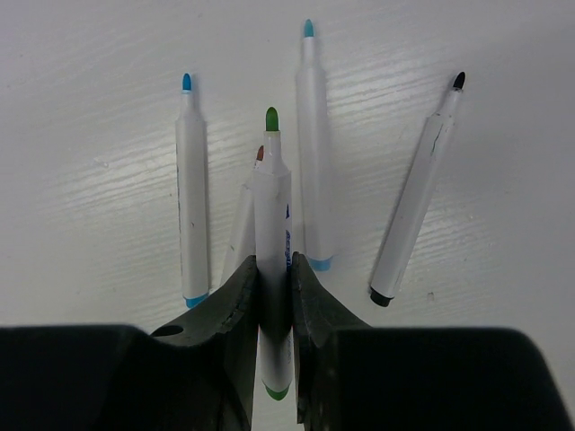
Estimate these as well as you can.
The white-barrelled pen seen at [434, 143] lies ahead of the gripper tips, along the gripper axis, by 1.9 inches.
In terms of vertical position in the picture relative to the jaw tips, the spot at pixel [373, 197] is further up.
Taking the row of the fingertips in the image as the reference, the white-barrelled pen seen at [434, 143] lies above it.
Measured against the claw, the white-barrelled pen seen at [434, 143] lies right.
